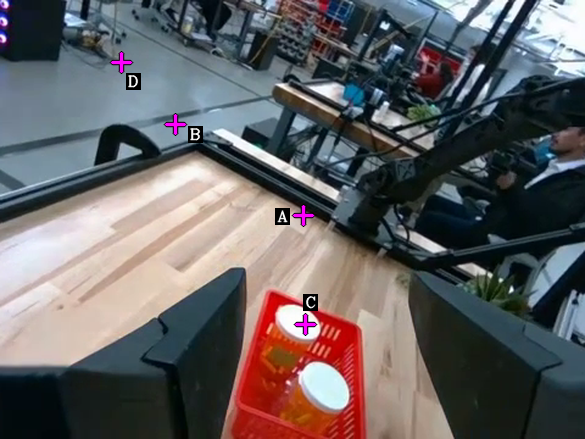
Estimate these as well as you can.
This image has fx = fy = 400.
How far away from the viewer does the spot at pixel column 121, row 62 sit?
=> About 395 centimetres.
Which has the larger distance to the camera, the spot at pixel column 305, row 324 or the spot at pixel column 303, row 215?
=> The spot at pixel column 303, row 215.
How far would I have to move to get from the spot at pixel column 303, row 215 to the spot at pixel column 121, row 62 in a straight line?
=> About 395 centimetres.
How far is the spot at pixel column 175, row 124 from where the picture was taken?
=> About 319 centimetres.
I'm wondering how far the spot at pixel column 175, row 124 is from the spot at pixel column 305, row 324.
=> About 308 centimetres.
